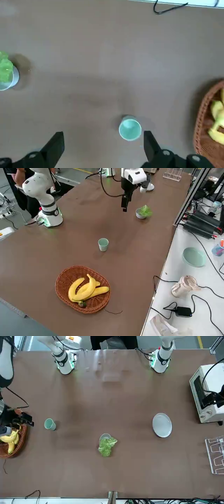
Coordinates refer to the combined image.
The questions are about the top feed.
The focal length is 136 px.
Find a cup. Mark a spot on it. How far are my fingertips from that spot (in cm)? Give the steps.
Where the fingertips would meet: pixel (104, 131), depth ≈ 15.6 cm
Cup: pixel (130, 129), depth ≈ 53.7 cm
Forward = object depth - fingertip depth = 53.7 - 15.6 = 38.1 cm
Right of the fingertips ≈ 8.0 cm
Down from the fingertips ≈ 12.2 cm
Total distance = √(forward² + right² + down²) = √(38.1² + 8.0² + 12.2²) = 40.8 cm
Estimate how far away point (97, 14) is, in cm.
52.9
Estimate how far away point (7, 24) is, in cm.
55.9
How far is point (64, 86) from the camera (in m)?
0.562
